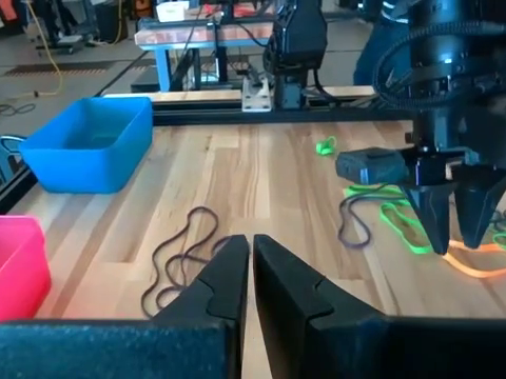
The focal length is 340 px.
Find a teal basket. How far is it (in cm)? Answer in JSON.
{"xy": [84, 152], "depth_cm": 39.6}
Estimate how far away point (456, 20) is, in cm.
23.0
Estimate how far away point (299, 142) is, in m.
0.520
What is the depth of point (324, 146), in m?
0.485
